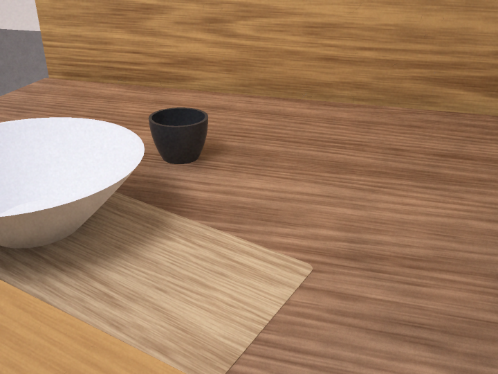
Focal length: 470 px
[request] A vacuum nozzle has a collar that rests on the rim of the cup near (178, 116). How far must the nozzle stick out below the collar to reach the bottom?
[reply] 0.047 meters
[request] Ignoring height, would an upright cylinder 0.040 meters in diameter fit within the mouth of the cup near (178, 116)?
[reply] yep
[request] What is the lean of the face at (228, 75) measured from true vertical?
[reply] 0 degrees
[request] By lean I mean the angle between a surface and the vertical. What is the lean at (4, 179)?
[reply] 44 degrees
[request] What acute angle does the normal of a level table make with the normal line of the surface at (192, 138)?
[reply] 82 degrees
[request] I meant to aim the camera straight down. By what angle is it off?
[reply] 62 degrees
